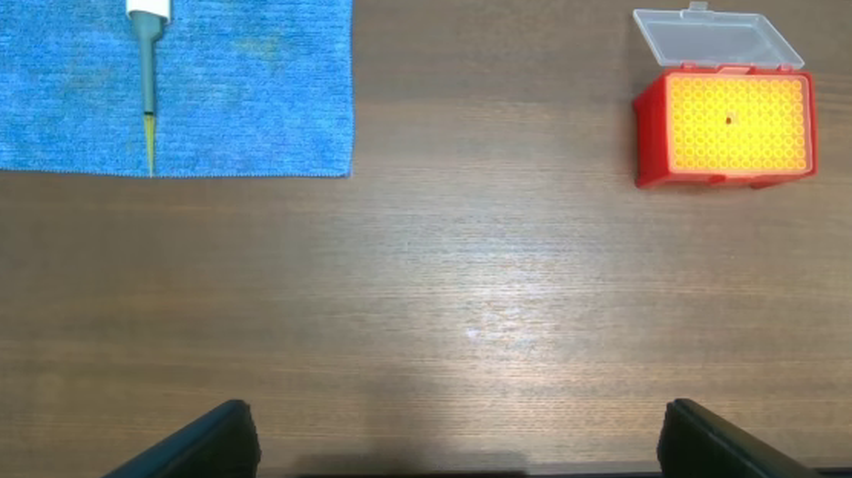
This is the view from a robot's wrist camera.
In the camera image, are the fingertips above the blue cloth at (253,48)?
No

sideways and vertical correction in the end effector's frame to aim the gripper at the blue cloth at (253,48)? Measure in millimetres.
Left 190 mm, up 38 mm

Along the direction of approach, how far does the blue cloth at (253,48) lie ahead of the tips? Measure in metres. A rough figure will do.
0.37 m

